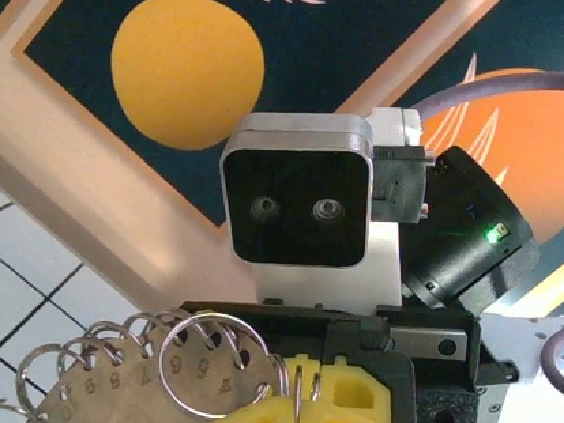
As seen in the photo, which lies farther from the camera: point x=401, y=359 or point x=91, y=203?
point x=91, y=203
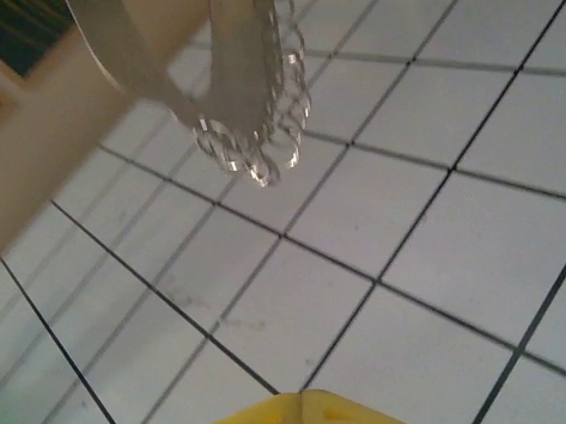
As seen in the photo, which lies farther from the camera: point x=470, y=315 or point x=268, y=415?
point x=470, y=315
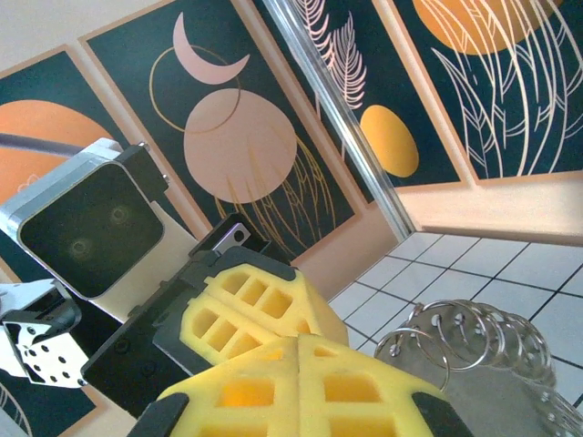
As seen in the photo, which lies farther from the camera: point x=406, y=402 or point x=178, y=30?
point x=178, y=30
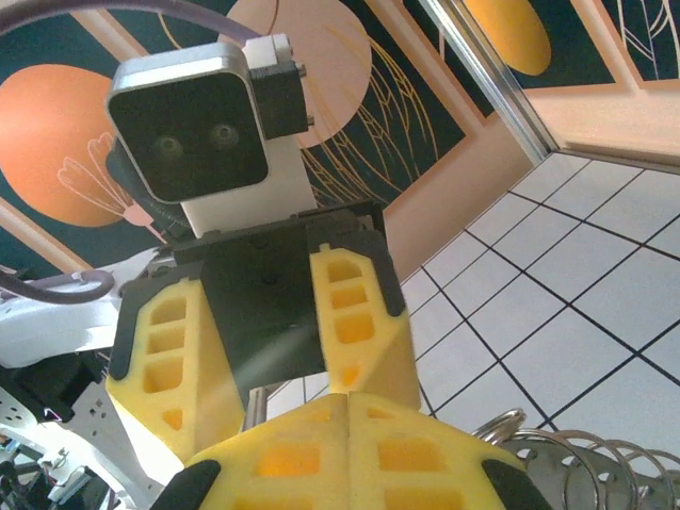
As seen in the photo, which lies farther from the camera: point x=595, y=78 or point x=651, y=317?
point x=595, y=78
